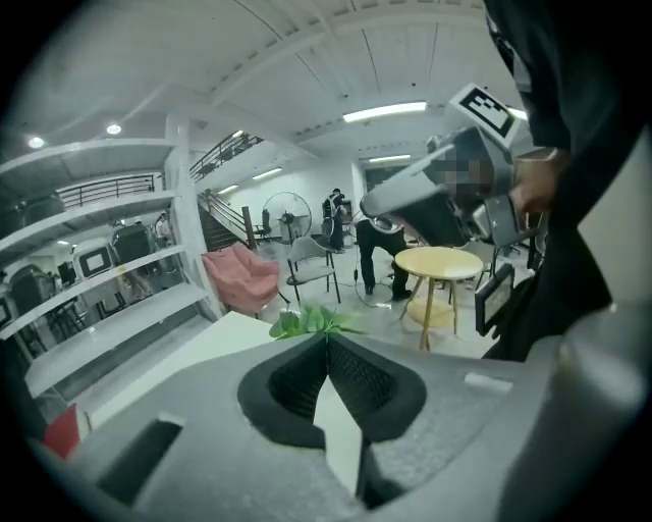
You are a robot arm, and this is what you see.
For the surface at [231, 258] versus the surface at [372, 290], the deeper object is the surface at [372, 290].
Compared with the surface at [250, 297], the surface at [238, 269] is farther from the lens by 0.37 m.
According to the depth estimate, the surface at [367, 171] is 4.93 m from the camera.
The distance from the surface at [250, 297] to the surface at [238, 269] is 0.55 m.
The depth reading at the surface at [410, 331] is 1.30 m.
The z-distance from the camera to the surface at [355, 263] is 3.04 m.
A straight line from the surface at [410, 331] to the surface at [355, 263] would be 1.86 m long.
